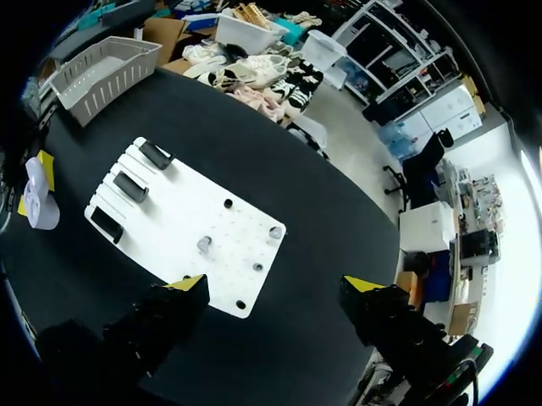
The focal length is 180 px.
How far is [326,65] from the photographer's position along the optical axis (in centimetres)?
90.5

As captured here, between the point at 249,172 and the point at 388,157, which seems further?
the point at 388,157

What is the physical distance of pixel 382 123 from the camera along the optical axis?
2331 mm

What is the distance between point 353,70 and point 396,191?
200.1 centimetres

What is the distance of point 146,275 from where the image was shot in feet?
0.609

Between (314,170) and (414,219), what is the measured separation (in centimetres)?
196.9

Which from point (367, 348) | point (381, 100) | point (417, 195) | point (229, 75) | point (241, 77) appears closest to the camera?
point (367, 348)

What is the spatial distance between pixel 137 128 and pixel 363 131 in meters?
2.546

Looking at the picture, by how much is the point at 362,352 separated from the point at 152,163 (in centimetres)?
58.9

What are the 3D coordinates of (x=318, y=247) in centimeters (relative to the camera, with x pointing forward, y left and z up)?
(31.3, -8.0, -6.4)

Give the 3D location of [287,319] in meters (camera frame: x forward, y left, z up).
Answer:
(0.254, -0.021, -0.175)

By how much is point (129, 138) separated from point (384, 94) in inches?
121.62

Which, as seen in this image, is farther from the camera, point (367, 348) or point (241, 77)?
point (241, 77)

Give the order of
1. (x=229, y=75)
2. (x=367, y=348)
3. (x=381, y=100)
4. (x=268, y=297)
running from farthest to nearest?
(x=381, y=100)
(x=229, y=75)
(x=367, y=348)
(x=268, y=297)

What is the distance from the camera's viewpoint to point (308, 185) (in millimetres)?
340

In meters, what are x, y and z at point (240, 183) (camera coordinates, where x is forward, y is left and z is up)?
(0.282, 0.054, 0.046)

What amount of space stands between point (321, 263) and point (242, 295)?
15.3 centimetres

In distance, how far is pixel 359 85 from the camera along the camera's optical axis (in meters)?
2.045

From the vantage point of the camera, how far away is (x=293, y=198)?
317 millimetres

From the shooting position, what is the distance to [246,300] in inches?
9.08

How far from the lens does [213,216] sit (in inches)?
9.56

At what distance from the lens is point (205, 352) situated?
18.8 cm

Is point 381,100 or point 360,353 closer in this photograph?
point 360,353
